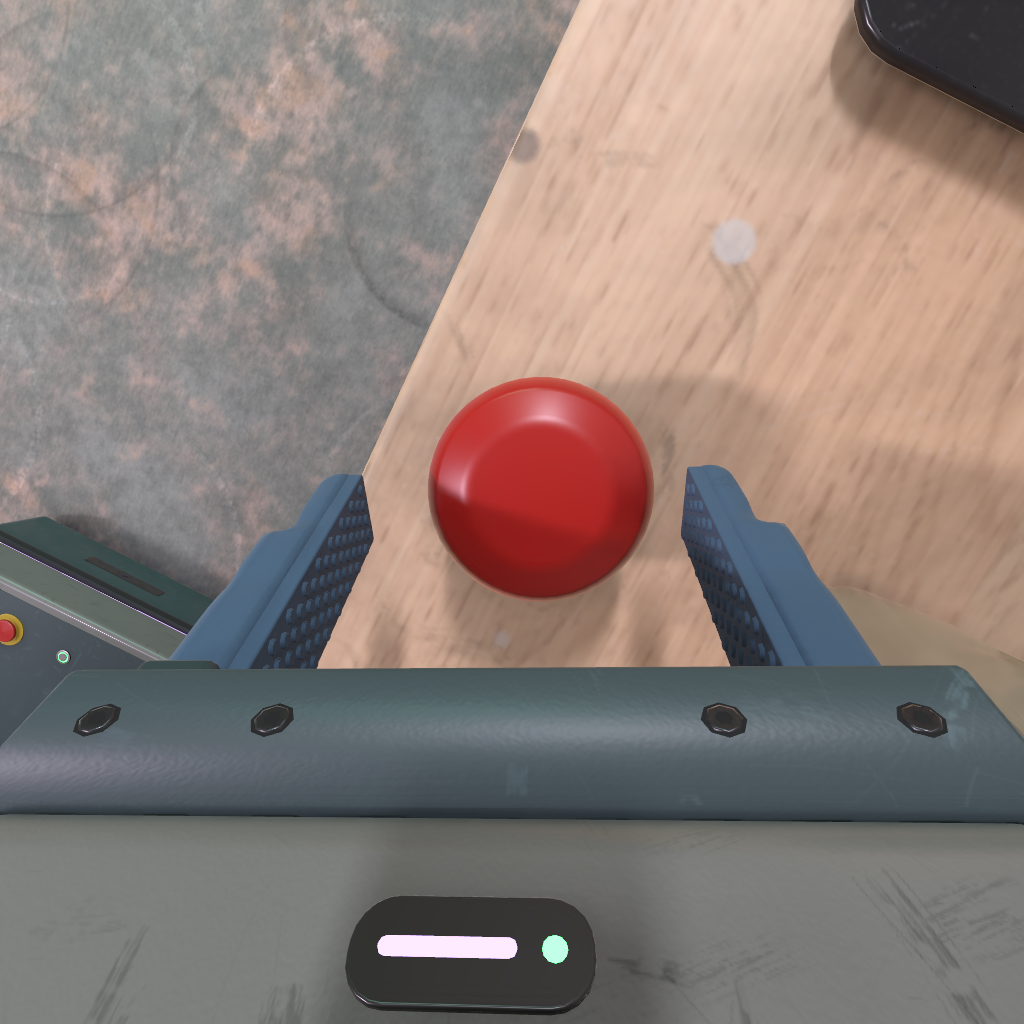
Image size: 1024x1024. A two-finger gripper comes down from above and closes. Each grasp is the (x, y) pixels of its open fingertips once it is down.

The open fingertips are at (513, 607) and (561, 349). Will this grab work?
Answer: Yes

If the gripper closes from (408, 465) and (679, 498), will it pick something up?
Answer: Yes

